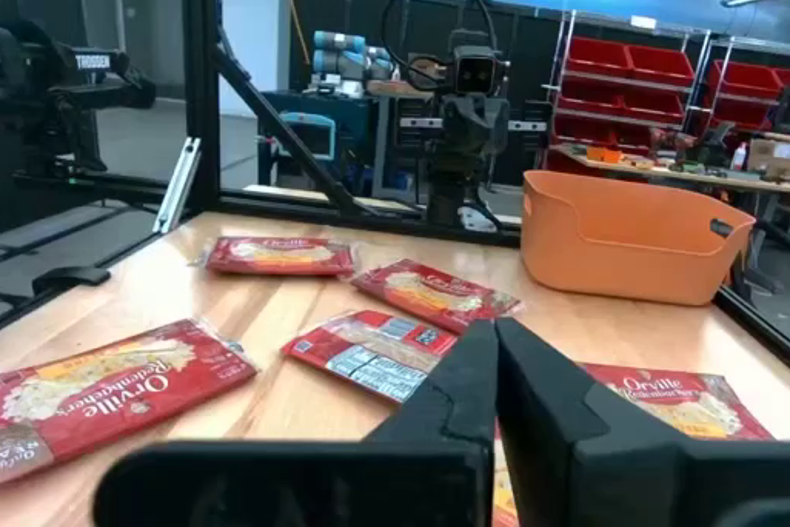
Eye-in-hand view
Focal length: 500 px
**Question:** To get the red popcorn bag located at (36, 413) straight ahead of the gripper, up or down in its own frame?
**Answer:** In the gripper frame, pointing straight at the red popcorn bag located at (36, 413) requires the gripper to move down.

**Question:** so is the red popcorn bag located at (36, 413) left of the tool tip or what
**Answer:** Yes

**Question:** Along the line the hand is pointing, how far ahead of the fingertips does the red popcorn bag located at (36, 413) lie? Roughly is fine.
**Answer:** The approach-axis offset between the TCP and the red popcorn bag located at (36, 413) is 0.15 m.

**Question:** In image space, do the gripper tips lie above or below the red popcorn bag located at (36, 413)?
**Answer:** The gripper tips appear above the red popcorn bag located at (36, 413) in the camera image.

